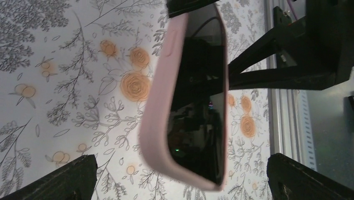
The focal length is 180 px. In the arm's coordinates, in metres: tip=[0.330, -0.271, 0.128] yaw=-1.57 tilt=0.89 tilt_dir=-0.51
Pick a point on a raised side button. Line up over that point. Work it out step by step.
Raised side button: at (169, 42)
Going straight down, the gripper lands at: (181, 164)
Offset right in the image: about -0.017 m
Offset up in the image: about 0.059 m
Image right, in the arm's axes = (cos(yaw), sin(yaw)) = (cos(-1.57), sin(-1.57)) = (0.001, -1.000)
Image up, in the arm's axes = (-sin(yaw), cos(yaw)) = (1.000, 0.001)
Move = offset right * image right + offset up * image up = -0.017 * (0.001, -1.000) + 0.059 * (1.000, 0.001) = (0.059, 0.017) m
Goal = tip + move = (0.330, -0.271) + (0.059, 0.017) = (0.389, -0.254) m
Distance to move = sqrt(0.059^2 + 0.017^2) = 0.061 m
Lined up already (within 0.02 m)? 0.061 >= 0.02, so no
